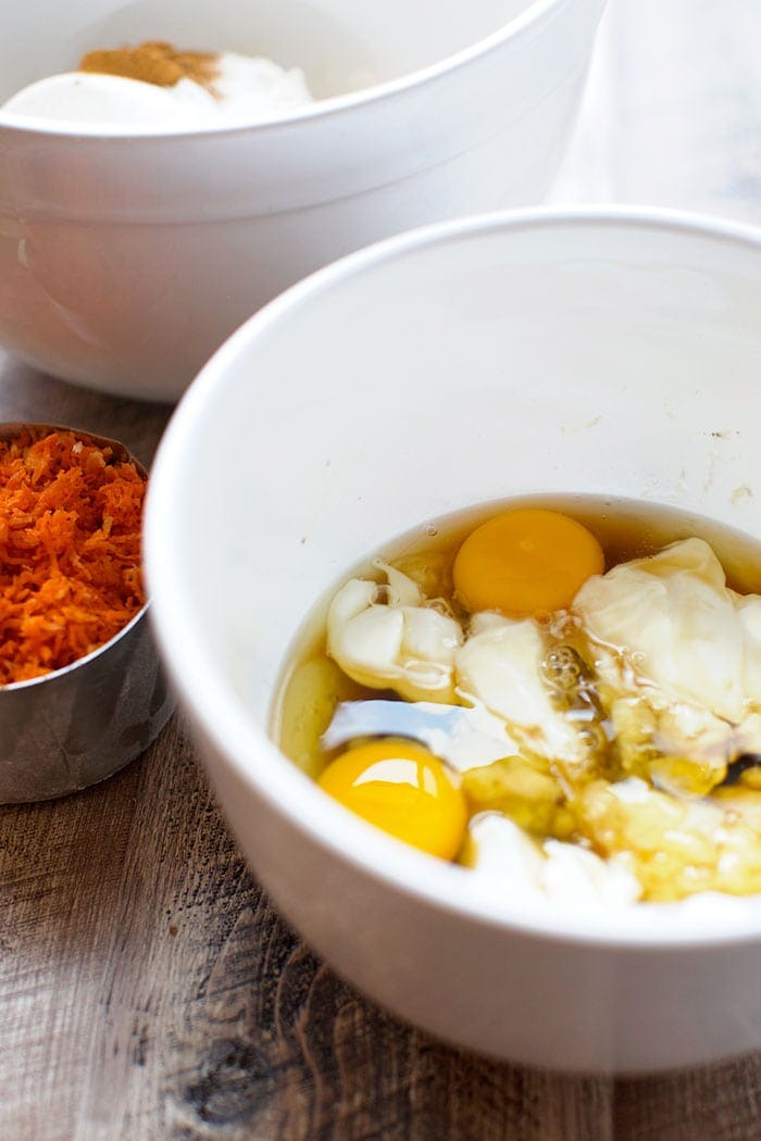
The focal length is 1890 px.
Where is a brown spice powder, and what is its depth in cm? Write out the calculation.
Pixel: (154, 64)
Endpoints: (82, 60), (217, 69)
Size in pixels = √((217 − 82)² + (69 − 60)²) = 135 px
Physical size ≈ 4.7 cm
Depth = focal length × physical size / size in pixels = 1890 × 4.7 / 135 = 65.8 cm
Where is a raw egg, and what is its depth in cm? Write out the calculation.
Pixel: (526, 563)
Endpoints: (454, 577), (601, 548)
Size in pixels = √((601 − 454)² + (577 − 548)²) = 150 px
Physical size ≈ 4.3 cm
Depth = focal length × physical size / size in pixels = 1890 × 4.3 / 150 = 54.2 cm
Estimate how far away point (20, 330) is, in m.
0.578
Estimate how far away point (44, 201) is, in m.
0.524
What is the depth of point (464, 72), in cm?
52.1
